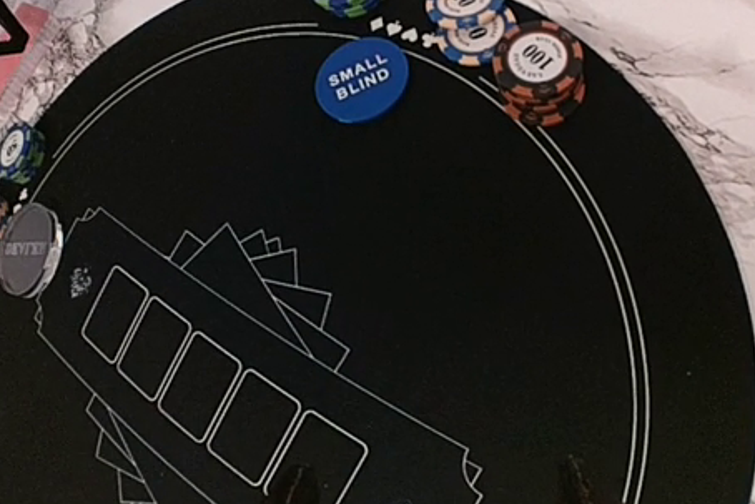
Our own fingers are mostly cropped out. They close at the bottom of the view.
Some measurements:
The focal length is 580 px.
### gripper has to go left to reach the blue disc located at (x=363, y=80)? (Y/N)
Y

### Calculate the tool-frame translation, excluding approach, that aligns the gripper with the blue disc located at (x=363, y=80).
left 3.4 cm, then up 2.0 cm

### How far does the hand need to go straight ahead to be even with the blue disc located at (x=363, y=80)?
21.4 cm

